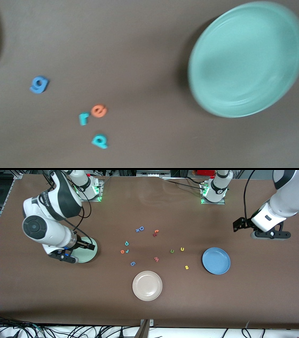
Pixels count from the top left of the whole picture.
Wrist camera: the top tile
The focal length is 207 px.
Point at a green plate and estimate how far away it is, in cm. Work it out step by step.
Pixel: (246, 59)
Endpoints: (245, 3), (245, 116)
Span in the image = 116 − 3 = 113 px
Physical span ≈ 20.1 cm
Distance from the camera = focal length × physical span ÷ span in the image = 207 × 20.1 ÷ 113 = 36.8 cm
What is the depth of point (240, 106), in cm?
40.2
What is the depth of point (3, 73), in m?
0.37
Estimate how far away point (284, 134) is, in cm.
44.2
